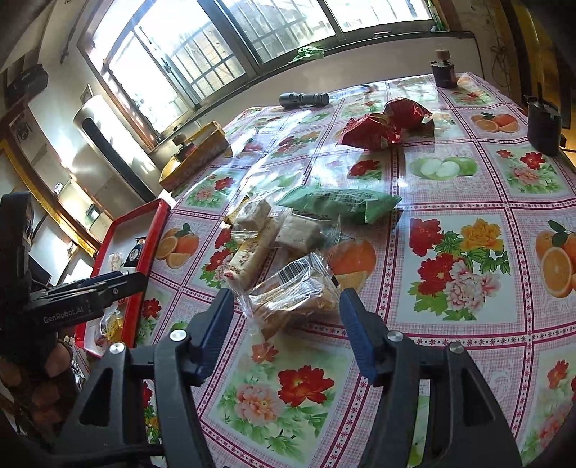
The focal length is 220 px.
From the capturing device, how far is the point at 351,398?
0.113 metres

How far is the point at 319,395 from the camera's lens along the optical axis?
0.124 meters

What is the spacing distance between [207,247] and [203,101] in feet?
5.543

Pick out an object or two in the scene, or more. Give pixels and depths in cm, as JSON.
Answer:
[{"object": "cream bar", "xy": [248, 261], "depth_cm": 22.0}]

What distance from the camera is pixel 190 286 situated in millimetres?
268

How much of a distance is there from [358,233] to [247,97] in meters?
1.385

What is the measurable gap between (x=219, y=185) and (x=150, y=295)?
0.224 metres

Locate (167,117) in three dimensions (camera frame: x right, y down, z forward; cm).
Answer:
(-116.2, -117.4, 171.1)

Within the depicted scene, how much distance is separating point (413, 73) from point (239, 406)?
1.375m

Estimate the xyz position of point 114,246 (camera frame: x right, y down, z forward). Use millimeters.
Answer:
(-384, 21, 388)

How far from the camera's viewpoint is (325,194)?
0.220m

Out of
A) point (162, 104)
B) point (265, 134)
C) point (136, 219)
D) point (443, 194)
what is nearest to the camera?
point (443, 194)

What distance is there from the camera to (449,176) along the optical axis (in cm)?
18.3

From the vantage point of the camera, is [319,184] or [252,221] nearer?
[252,221]

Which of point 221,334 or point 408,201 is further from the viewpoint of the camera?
point 408,201

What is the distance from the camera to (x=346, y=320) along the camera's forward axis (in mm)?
103

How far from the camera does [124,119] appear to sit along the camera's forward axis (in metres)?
1.491

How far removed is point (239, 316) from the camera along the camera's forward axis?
0.662 feet
